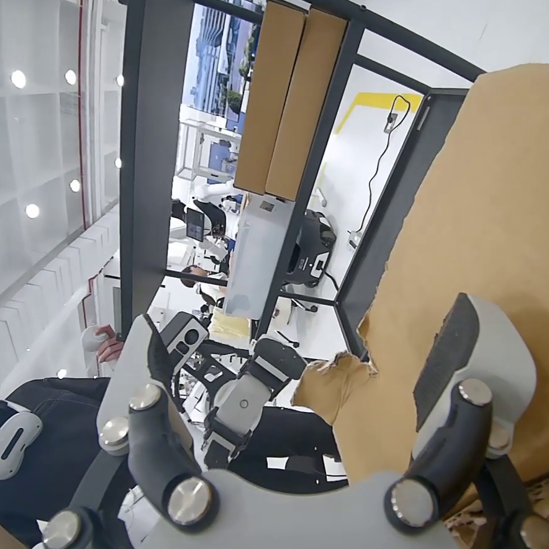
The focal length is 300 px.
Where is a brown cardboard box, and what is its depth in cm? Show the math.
Position in the image: (282, 25)
Edge pixels: (244, 189), (287, 4)
Span in the image = √((287 - 244)² + (189 - 4)²) = 190 px
True span ≈ 28.9 cm
Distance from the camera = focal length × true span / span in the image = 300 × 28.9 / 190 = 45.6 cm
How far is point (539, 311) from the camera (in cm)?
10.6
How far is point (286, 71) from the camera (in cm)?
46.1
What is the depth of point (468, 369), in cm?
7.8
